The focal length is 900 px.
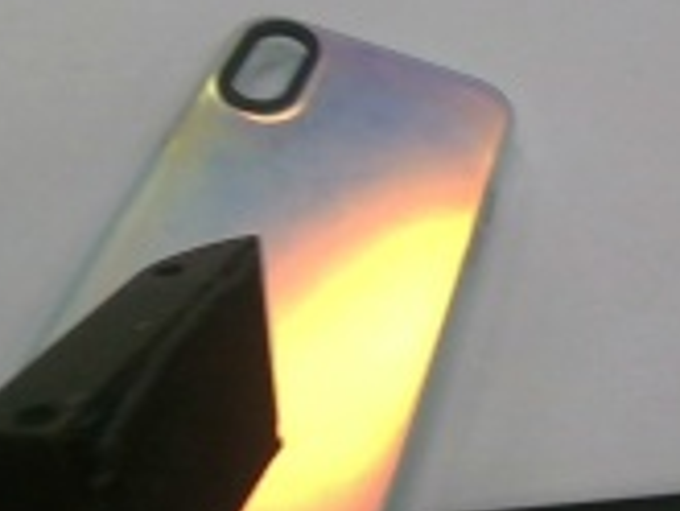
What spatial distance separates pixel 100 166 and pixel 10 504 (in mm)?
159

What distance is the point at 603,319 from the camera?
0.209 m

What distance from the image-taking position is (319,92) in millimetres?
235

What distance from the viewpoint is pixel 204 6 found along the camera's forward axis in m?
0.254

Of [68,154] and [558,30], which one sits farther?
[558,30]

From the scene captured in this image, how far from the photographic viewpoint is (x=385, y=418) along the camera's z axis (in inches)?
7.35

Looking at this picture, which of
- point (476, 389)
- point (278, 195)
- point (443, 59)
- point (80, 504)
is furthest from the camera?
point (443, 59)

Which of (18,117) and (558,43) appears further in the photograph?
(558,43)

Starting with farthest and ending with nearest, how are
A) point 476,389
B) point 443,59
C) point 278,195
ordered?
point 443,59 > point 278,195 > point 476,389

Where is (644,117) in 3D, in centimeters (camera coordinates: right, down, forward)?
(8.7, -4.0, 24.6)

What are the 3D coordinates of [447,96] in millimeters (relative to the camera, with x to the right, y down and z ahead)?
(29, -42, 235)

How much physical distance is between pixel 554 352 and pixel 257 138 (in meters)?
0.088

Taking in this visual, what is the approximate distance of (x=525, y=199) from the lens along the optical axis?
227 millimetres

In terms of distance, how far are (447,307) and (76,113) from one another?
0.100 meters

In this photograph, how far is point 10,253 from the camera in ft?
0.685

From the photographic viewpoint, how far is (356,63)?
0.789ft

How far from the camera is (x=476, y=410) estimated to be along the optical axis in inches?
7.66

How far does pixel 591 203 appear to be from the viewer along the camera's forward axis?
0.227 metres

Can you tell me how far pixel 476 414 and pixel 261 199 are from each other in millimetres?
71

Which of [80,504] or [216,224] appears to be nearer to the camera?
[80,504]

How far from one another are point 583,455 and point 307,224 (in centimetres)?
8.2

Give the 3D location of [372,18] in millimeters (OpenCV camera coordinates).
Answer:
(10, -67, 258)

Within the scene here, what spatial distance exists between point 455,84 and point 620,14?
0.232 ft
